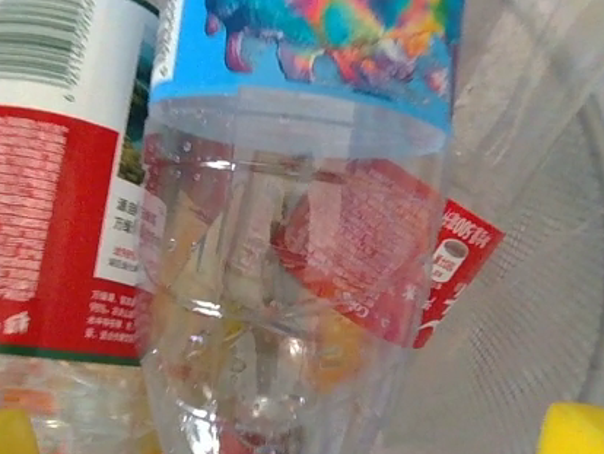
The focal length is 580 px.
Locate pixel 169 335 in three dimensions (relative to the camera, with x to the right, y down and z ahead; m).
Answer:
(-0.028, 0.023, 0.121)

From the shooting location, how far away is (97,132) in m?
0.132

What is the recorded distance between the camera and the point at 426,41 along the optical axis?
4.46 inches

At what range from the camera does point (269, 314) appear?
115mm

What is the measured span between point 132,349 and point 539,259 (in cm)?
14.1

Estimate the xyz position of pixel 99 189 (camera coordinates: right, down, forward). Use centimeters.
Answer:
(-4.7, -0.9, 13.0)

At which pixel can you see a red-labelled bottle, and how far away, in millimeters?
(16,206), 121 millimeters

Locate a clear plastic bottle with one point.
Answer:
(307, 159)

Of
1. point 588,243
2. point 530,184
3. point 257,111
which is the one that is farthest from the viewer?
point 530,184

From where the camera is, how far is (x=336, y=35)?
10.6 cm

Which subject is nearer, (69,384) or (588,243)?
(69,384)

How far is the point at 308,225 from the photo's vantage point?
11.4 cm

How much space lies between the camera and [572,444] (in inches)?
3.39

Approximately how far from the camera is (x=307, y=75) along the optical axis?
105 mm

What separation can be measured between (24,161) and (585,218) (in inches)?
6.70

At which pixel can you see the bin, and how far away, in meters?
(547,308), 0.188 meters

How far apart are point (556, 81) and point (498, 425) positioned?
0.401ft

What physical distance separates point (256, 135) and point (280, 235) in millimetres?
20

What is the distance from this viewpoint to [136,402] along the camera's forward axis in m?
0.137

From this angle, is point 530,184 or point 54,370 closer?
point 54,370
